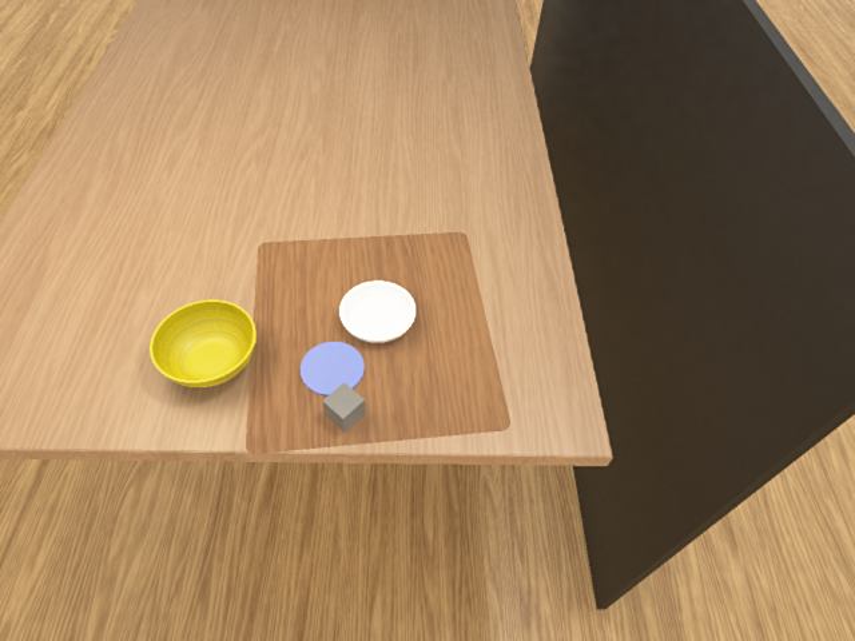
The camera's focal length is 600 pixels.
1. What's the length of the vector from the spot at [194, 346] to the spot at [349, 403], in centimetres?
25 cm.
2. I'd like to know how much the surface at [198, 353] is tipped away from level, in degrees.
2 deg.
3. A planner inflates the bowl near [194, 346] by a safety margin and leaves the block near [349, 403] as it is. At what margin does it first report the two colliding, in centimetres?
11 cm.
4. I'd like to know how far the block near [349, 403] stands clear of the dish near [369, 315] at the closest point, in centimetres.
8 cm.
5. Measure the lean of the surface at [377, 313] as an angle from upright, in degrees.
90 deg.
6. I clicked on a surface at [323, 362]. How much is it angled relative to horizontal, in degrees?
0 deg.
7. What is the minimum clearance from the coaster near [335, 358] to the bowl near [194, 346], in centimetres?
7 cm.
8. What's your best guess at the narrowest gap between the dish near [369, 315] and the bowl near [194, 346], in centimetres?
12 cm.
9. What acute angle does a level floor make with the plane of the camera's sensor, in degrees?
38 deg.
